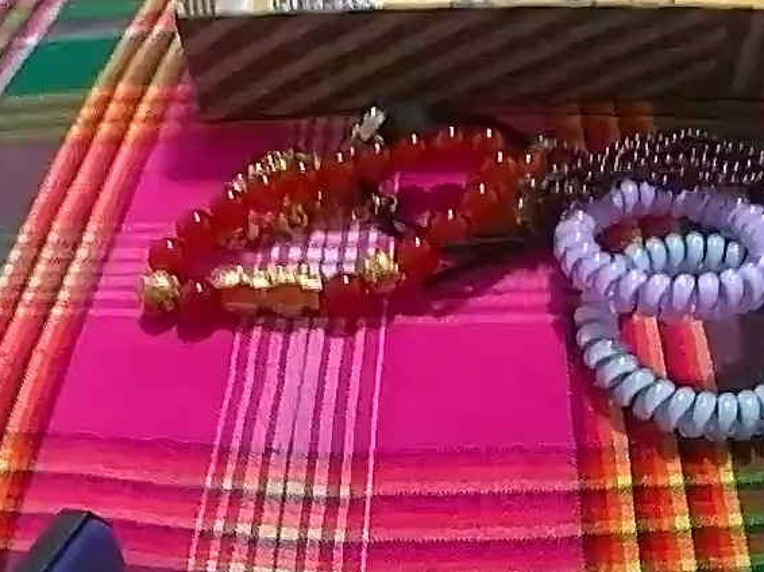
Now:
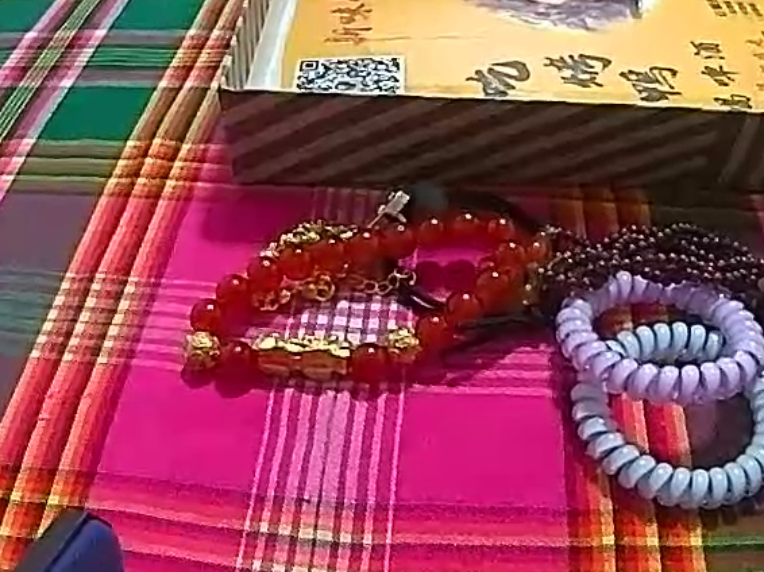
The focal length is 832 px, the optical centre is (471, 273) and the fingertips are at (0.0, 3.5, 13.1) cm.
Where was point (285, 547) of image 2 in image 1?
[251, 504]
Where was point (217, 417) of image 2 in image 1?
[179, 365]
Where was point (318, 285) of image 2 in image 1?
[289, 217]
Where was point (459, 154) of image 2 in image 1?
[441, 72]
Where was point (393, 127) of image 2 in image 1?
[368, 45]
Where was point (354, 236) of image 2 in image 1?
[327, 163]
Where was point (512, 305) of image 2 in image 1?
[504, 224]
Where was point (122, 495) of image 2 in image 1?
[73, 456]
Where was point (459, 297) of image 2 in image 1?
[443, 216]
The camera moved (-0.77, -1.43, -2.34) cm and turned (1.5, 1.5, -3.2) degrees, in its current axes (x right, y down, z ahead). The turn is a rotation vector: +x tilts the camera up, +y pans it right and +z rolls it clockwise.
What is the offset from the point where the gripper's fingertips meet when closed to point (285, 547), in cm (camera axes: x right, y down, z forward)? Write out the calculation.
In image 1: (251, 504)
Lens distortion: large, but it mostly cancels out here
Without the rotation = (251, 504) rotated by (-1.5, -1.5, 3.2) degrees = (212, 516)
Parallax in x = 212 - 285 = -73 px
Pixels from centre = 212 - 471 = -259 px
Depth = (focal length · move right - pixels from centre · move ahead) / parallax = (832 · (-0.77) - (-259) · (-2.34)) / (-73) = (-640.64 - 606.06) / (-73) = -1246.7 / (-73) = 17.1 cm
Right of the camera ≈ -4.1 cm
Down from the camera ≈ 6.0 cm
Offset = (right, down, depth) - fingertips = (-4.1, 6.0, 17.1) - (0.0, 3.5, 13.1) = (-4.1, 2.5, 4.0) cm
Is that point where the fingertips would close? no
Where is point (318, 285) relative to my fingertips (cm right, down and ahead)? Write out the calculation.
In image 1: (289, 217)
Lens distortion: small
Without the rotation = (289, 217) rotated by (-1.5, -1.5, 3.2) degrees = (269, 228)
Parallax in y = 228 - 285 = -57 px
Pixels from centre = 228 - 273 = -45 px
Depth = (focal length · move down - pixels from centre · move ahead) / parallax = (832 · (-1.43) - (-45) · (-2.34)) / (-57) = (-1189.76 - 105.3) / (-57) = -1295.06 / (-57) = 22.7 cm
Right of the camera = (x - centre x) · depth / focal length = (318 - 471) · 22.7 / 832 = -4.2 cm
Down from the camera = (y - centre y) · depth / focal length = (285 - 273) · 22.7 / 832 = 0.3 cm
Offset = (right, down, depth) - fingertips = (-4.2, 0.3, 22.7) - (0.0, 3.5, 13.1) = (-4.2, -3.2, 9.6) cm
Is that point where the fingertips would close? no
